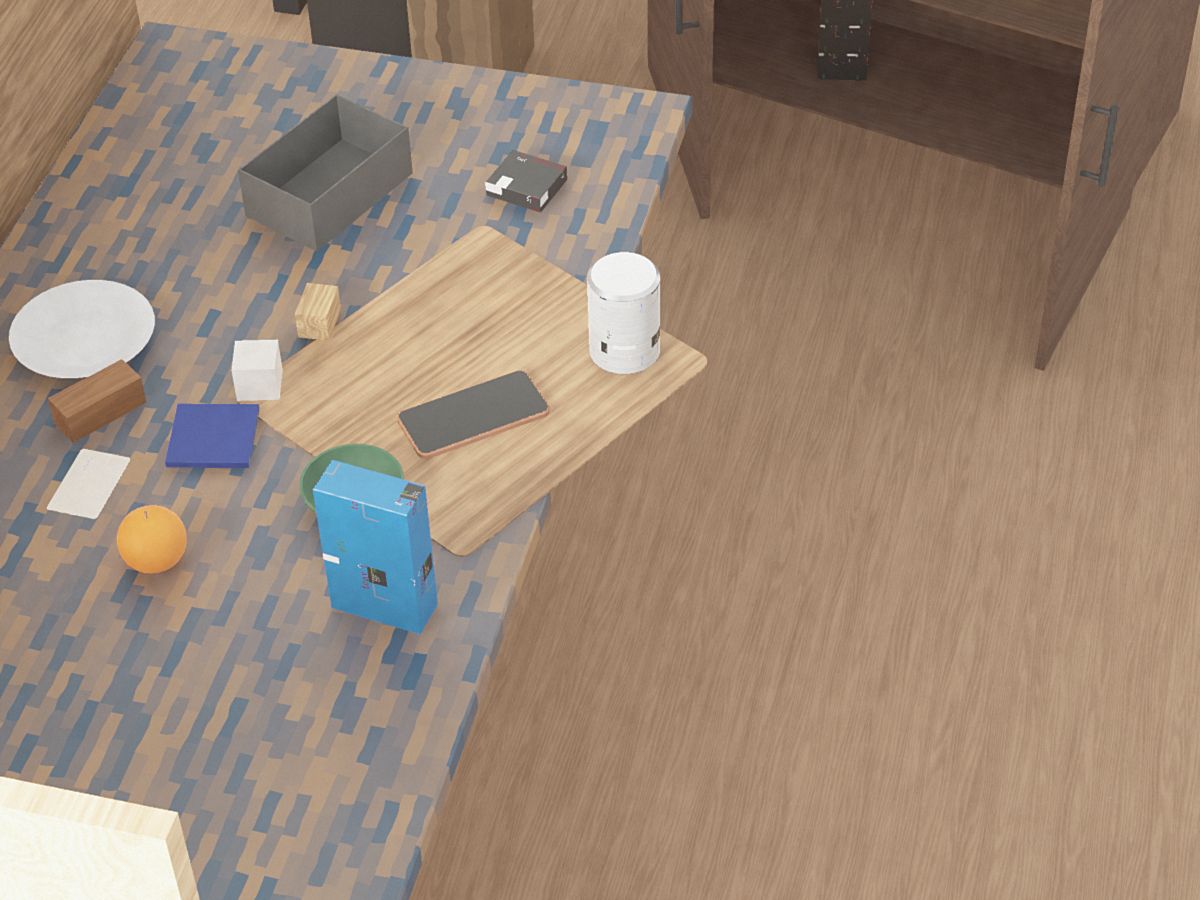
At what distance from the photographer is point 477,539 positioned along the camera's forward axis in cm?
229.0

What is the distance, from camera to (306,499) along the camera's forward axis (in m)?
2.293

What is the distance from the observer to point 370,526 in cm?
212.3

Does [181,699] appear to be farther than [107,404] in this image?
No

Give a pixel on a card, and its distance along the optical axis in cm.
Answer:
[88,483], 235.5 cm

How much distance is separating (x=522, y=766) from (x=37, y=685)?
84.8 centimetres

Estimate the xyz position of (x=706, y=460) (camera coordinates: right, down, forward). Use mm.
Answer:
(147, 14, 3247)

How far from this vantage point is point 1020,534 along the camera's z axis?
10.305 feet

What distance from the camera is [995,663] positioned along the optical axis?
298.9cm

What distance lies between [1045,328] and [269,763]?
1570 millimetres

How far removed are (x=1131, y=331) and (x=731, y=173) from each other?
677mm

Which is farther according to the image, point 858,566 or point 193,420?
point 858,566

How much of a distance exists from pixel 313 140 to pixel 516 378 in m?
0.444

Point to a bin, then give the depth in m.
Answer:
(326, 172), 2.686 m

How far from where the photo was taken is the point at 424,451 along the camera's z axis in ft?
7.753

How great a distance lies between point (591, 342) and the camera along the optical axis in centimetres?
244.1

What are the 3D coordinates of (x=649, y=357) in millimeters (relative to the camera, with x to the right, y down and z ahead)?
(51, -96, 2438)

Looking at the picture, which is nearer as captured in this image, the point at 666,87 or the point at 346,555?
the point at 346,555

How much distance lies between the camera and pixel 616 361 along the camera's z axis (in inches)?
95.65
